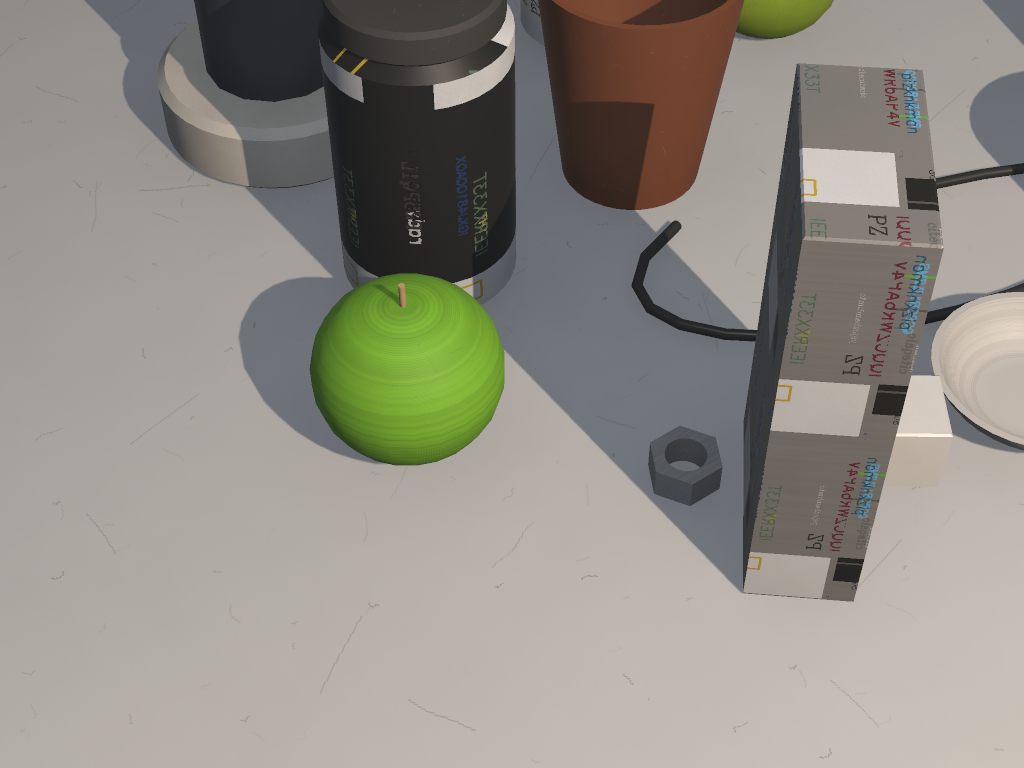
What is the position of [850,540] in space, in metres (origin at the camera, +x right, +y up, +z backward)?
(0.118, -0.054, -0.569)

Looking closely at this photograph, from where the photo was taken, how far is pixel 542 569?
60.7cm

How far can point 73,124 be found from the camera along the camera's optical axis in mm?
787

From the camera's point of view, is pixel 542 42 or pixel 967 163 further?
pixel 542 42

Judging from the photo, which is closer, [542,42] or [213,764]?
[213,764]

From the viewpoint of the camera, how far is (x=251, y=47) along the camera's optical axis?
2.363ft

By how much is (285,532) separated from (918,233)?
0.271 meters

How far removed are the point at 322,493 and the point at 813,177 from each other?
0.793ft

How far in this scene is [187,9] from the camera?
85.0 centimetres

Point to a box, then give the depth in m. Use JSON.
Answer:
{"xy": [837, 325], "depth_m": 0.493}

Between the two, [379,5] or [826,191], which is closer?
[826,191]

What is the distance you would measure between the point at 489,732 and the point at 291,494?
13.0cm

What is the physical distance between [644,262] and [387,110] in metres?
0.154

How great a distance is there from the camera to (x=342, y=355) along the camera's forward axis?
1.968ft

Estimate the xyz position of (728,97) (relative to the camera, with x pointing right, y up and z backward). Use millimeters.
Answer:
(106, 140, -798)

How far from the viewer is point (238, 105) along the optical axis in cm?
73.9

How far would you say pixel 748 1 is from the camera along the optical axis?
0.791 metres

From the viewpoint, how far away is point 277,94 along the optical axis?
73.8cm
